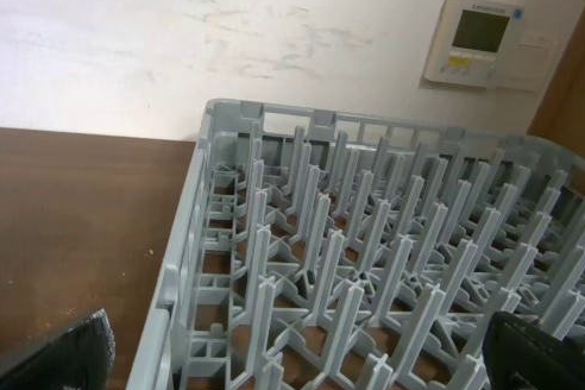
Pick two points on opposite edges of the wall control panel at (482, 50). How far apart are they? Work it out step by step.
Actual size ≈ 12.5 cm
Endpoints: (478, 85), (488, 0)
Size in the image = √((488 - 478)² + (85 - 0)²) = 86 px
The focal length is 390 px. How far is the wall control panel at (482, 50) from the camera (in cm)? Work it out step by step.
Distance = focal length × actual size / size in the image = 390 × 12.5 / 86 = 56.7 cm
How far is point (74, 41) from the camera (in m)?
0.511
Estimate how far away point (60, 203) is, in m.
0.416
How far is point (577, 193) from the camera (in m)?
0.498
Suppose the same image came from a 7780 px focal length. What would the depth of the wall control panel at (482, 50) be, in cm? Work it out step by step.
Distance = focal length × actual size / size in the image = 7780 × 12.5 / 86 = 1130.8 cm
